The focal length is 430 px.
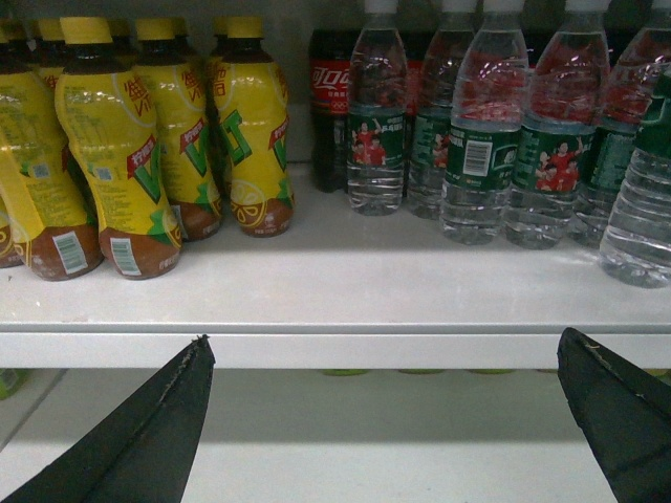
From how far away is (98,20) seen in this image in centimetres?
28.7

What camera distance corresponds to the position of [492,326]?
324mm

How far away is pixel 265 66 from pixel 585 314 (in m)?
0.34

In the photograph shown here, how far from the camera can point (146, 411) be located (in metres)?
0.07

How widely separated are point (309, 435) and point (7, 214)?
0.40 m

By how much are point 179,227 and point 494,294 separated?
305 mm

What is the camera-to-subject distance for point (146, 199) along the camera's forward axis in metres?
0.34

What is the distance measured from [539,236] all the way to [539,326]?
0.406ft

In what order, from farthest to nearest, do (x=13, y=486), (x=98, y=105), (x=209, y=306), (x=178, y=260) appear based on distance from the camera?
(x=13, y=486), (x=178, y=260), (x=209, y=306), (x=98, y=105)

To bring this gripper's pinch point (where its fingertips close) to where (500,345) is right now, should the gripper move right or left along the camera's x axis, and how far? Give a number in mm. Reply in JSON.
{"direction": "right", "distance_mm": 111}

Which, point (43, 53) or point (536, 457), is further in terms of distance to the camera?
point (536, 457)

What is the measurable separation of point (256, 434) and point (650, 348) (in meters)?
0.43

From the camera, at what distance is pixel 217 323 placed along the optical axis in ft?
1.07

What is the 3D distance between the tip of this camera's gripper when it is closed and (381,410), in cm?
49.1

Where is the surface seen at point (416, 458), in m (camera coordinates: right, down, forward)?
(0.086, 0.236, 0.497)

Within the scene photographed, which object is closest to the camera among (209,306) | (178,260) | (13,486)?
(209,306)

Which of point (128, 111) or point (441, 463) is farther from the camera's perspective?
point (441, 463)

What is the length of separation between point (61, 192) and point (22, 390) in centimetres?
41.1

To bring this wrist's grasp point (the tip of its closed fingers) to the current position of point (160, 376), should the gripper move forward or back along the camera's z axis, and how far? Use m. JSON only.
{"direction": "back", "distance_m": 0.018}

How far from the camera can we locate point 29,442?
1.715 feet

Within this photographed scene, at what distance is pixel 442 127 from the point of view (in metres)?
0.42

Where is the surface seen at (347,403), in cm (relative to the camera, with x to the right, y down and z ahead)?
(0.4, 19.4, 56.6)

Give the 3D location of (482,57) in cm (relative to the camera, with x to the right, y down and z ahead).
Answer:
(11.7, -17.3, 35.4)

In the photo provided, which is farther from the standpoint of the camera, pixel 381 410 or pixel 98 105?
pixel 381 410

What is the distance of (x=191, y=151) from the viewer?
39.3 cm

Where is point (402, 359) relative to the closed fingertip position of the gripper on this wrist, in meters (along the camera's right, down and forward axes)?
(0.036, 0.055, 0.227)

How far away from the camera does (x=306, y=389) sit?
1.926ft
